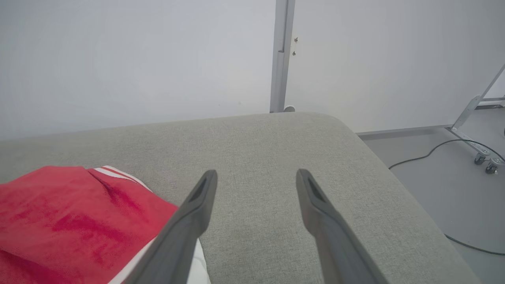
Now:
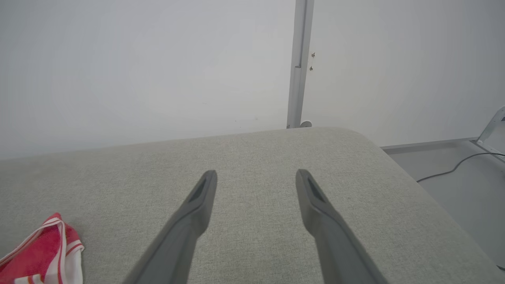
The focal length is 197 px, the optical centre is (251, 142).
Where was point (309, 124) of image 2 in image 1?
[292, 109]
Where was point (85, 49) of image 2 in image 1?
[63, 29]
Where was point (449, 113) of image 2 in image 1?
[426, 101]
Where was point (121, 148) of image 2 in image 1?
[103, 131]
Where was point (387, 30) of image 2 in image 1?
[369, 17]
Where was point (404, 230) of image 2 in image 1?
[363, 204]
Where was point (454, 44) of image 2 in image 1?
[433, 33]
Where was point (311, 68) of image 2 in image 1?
[293, 53]
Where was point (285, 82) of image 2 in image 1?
[268, 67]
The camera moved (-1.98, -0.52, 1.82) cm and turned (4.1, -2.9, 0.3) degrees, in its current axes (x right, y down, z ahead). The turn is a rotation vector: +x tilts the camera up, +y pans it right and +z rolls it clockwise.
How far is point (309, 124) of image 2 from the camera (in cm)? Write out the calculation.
Same point in image 1: (292, 109)
Lens distortion: small
Without the rotation = (292, 109) rotated by (-4.1, 2.9, -0.3) degrees = (302, 123)
Disparity in x = 302 − 309 = -7 px, too small to triangulate
Depth by eye ≈ 74.0 cm
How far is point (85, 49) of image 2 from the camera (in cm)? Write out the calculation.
Same point in image 1: (63, 29)
Lens distortion: too large to triangulate
Depth by eye ≈ 44.9 cm
